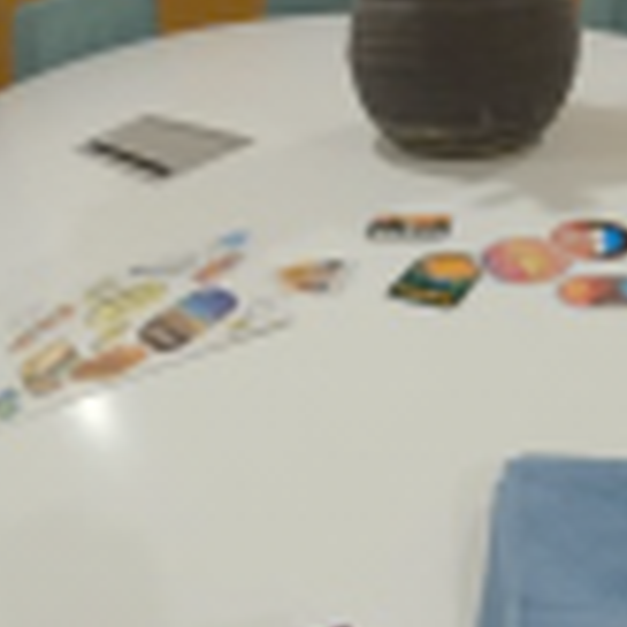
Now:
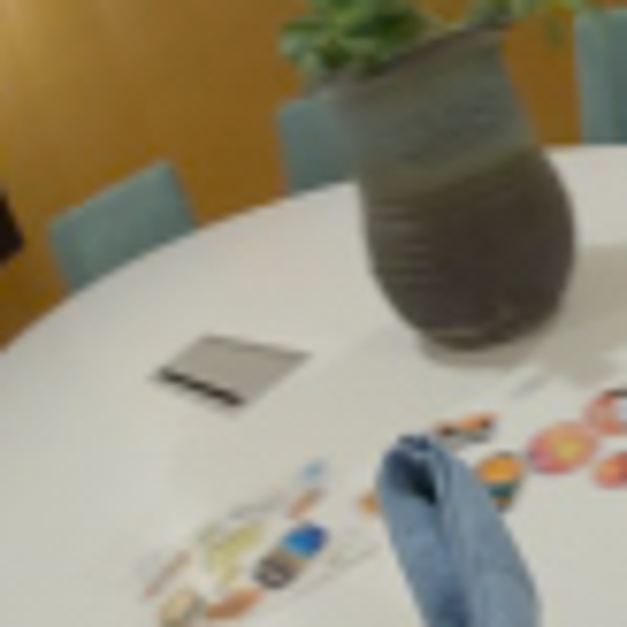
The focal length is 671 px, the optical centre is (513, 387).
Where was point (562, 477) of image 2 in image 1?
[520, 286]
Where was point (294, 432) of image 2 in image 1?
[219, 203]
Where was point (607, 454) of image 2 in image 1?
[575, 275]
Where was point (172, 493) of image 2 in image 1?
[70, 248]
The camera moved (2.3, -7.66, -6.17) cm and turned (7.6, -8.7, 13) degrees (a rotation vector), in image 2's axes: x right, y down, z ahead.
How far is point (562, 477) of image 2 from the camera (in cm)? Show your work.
Same point in image 1: (520, 286)
Lens distortion: small
Corrected for the turn = (520, 286) rotated by (-7.6, 8.7, -13) degrees = (608, 364)
Disparity in y = 364 - 477 = -113 px
Pixels from centre = 364 - 387 = -23 px
Depth = (focal length * move down - pixels from centre * move ahead) / disparity = (671 * (-7.66) - (-23) * (-6.17)) / (-113) = (-5139.86 - 141.91) / (-113) = -5281.77 / (-113) = 46.7 cm
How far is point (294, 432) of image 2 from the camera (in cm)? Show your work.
Same point in image 1: (219, 203)
Lens distortion: too large to triangulate
Estimated depth ≈ 62.2 cm
